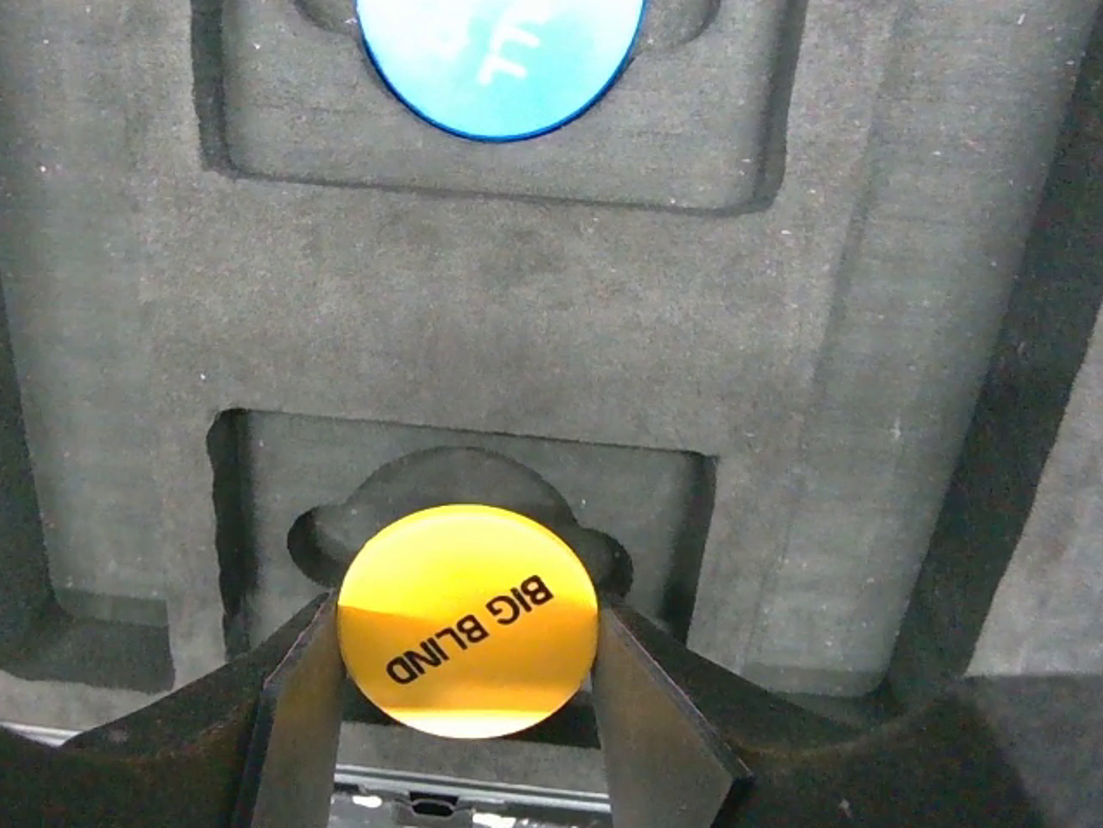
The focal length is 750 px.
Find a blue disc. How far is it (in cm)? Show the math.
Pixel: (497, 64)
Edges: (378, 68), (620, 68)
Size in the image = 620 - 378 = 242 px
Real size ≈ 4.1 cm
Depth = focal length * real size / size in the image = 750 * 4.1 / 242 = 12.7 cm
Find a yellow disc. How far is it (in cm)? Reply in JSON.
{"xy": [466, 603], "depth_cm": 13.3}
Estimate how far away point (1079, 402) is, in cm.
12.2
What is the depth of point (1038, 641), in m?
0.165
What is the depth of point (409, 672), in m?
0.136
